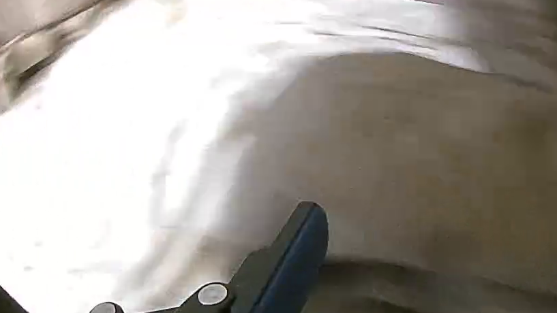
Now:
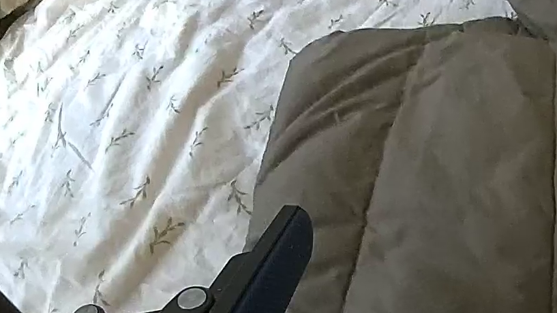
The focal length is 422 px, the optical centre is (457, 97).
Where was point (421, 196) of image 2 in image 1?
[413, 209]
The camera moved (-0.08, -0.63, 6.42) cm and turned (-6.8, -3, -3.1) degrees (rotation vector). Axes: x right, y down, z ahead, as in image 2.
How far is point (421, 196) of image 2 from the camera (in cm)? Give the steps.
In image 1: (413, 209)
Lens distortion: small
Without the rotation = (413, 209) rotated by (6.8, 3, 3.1) degrees = (432, 155)
Disparity in y = 155 − 196 = -41 px
Pixels from centre = 155 − 97 = 58 px
Depth = (focal length × move down − pixels from centre × move ahead) / disparity = (422 × (-0.63) − 58 × 6.42) / (-41) = (-265.86 − 372.36) / (-41) = -638.22 / (-41) = 15.6 cm
